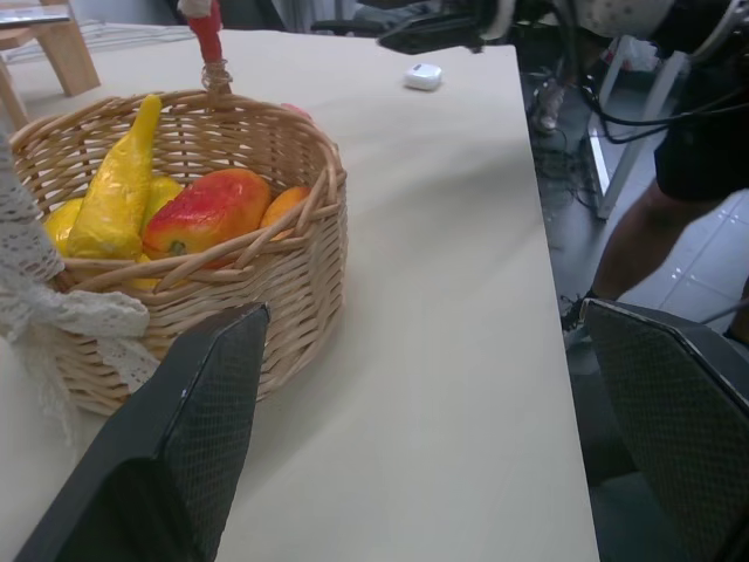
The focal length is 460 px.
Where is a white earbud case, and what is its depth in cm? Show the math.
Location: (424, 75)
Endpoints: (405, 74), (442, 80)
Size in the image = √((442 − 405)² + (80 − 74)²) = 37 px
Actual size ≈ 5.2 cm
Depth = focal length × actual size ÷ size in the image = 460 × 5.2 ÷ 37 = 64.6 cm
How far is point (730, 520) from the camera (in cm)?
6.1
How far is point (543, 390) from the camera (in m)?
0.260
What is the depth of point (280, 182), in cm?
31.9
